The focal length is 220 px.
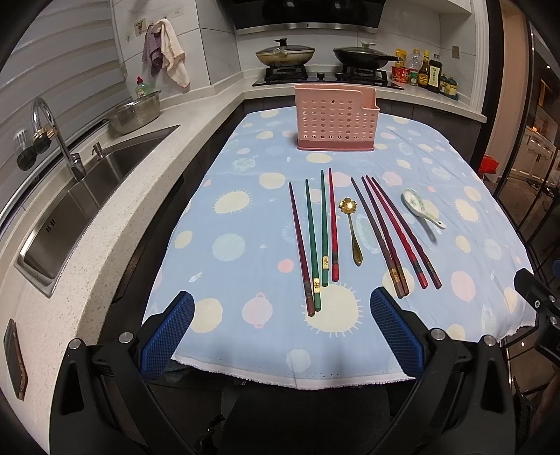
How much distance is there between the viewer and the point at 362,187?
0.360 metres

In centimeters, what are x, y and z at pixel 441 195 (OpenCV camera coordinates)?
(31.3, -6.1, 33.1)

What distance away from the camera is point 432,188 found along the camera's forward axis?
346mm

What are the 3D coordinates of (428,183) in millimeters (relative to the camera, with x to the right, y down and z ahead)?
(300, -88, 358)

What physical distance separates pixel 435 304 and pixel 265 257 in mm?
229

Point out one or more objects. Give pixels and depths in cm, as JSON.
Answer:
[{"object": "gold flower-bowl spoon", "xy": [351, 229], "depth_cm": 29.5}, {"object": "white ceramic soup spoon", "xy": [421, 208], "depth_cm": 30.7}, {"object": "dotted blue tablecloth", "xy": [227, 224], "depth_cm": 32.3}, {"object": "pink perforated utensil holder", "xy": [334, 118], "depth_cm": 40.1}]

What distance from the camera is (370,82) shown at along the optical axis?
33.40 inches

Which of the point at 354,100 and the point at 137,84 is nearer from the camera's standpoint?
the point at 354,100

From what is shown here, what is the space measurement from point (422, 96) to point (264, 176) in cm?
95.5

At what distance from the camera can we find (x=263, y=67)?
3.774 feet

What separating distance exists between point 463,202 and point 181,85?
1102 mm

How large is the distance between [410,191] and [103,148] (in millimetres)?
1027

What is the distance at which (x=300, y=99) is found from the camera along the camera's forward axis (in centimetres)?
38.2

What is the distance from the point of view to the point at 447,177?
1.210ft

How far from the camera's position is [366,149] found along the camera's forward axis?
0.451 metres

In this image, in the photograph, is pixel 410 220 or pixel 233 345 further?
pixel 410 220

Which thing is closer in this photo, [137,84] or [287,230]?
[287,230]

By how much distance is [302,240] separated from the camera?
28.9cm
